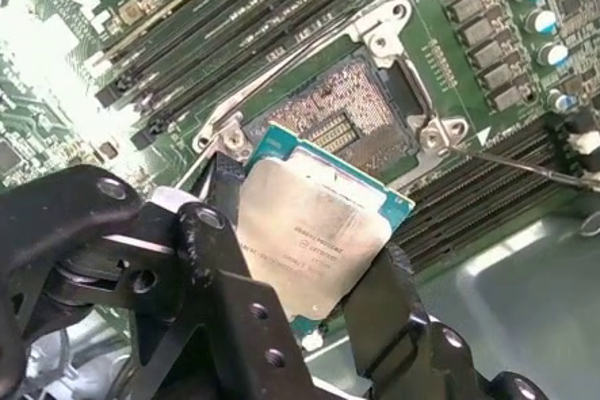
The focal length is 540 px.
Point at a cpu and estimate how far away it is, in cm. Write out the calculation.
Pixel: (310, 224)
Edges: (238, 197), (364, 273)
Span in pixels = √((364 − 238)² + (273 − 197)²) = 147 px
Actual span ≈ 4.1 cm
Distance = focal length × actual span ÷ span in pixels = 540 × 4.1 ÷ 147 = 15.1 cm
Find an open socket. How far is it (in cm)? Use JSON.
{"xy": [358, 103], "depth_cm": 22.3}
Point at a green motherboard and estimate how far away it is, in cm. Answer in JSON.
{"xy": [41, 0], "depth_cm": 20.2}
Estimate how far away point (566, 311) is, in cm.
21.5
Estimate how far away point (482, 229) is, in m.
0.256
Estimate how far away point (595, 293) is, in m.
0.213
